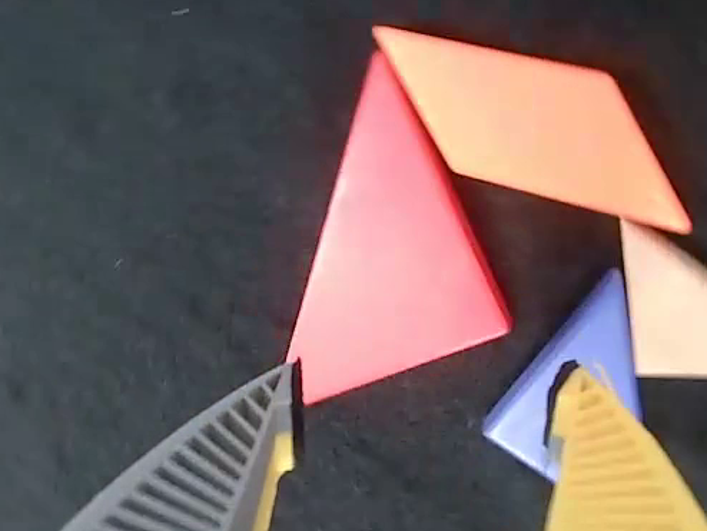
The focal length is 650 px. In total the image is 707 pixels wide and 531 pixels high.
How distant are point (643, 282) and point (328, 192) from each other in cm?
7.3

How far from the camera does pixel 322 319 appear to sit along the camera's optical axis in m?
0.17

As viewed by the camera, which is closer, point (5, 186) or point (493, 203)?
point (493, 203)

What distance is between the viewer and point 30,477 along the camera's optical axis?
222mm

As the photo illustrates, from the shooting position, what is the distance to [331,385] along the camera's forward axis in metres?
0.17

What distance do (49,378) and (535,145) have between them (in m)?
0.17

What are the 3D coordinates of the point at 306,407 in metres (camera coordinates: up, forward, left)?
(-0.038, 0.174, 0.013)

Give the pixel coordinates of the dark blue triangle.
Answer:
[593,358]

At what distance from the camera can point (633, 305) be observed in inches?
5.43

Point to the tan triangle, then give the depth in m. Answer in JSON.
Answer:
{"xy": [700, 322], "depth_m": 0.134}

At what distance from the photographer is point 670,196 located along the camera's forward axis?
13.2 centimetres

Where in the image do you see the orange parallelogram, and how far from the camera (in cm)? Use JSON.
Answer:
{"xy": [528, 122], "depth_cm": 13.6}

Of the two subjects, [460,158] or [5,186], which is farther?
[5,186]

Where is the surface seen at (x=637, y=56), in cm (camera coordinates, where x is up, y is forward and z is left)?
(4.1, 13.1, -5.5)

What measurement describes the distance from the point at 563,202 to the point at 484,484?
0.236 ft

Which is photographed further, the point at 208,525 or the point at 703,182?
the point at 703,182

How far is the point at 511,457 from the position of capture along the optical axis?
15.7 cm

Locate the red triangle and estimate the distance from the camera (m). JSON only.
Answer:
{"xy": [392, 256], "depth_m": 0.155}

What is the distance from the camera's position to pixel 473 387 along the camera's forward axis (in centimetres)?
15.6

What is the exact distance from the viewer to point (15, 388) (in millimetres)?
215

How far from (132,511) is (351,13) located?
0.368 ft
